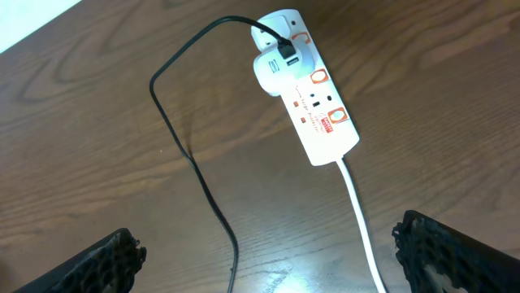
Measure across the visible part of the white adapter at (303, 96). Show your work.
True size ≈ 20.4 cm
Opposite edges: (264, 17), (335, 161)
Size in pixels = sqrt((335 - 264)^2 + (161 - 17)^2) = 161 px
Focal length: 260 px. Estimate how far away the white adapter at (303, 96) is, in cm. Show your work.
Distance = focal length * true size / size in pixels = 260 * 20.4 / 161 = 32.9 cm
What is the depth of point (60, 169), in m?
0.445
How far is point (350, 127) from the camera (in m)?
0.316
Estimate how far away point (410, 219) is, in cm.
8.8
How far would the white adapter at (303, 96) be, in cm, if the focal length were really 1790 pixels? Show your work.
Distance = focal length * true size / size in pixels = 1790 * 20.4 / 161 = 226.8 cm
